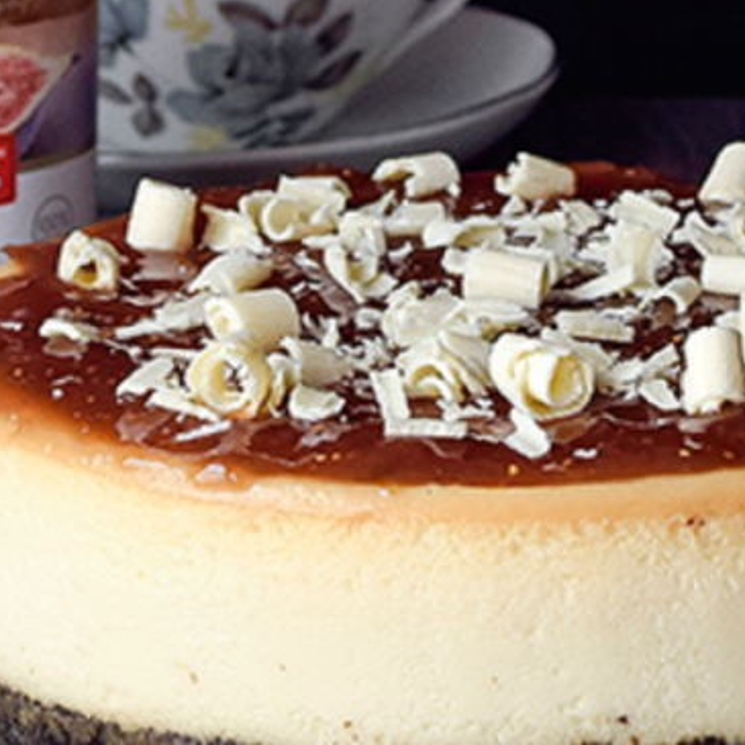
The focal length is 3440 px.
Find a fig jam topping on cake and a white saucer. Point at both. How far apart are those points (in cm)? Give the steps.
Fig jam topping on cake: at (494, 327), depth ~ 52.4 cm
White saucer: at (388, 111), depth ~ 79.8 cm
Offset in the image plane ~ 5.4 cm
Depth offset = 79.8 - 52.4 = 27.4 cm
Total distance = sqrt(offset in the image plane**2 + depth offset**2) = sqrt(5.4**2 + 27.4**2) = 27.9 cm
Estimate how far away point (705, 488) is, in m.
0.485
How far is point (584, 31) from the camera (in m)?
0.904
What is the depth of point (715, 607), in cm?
48.8
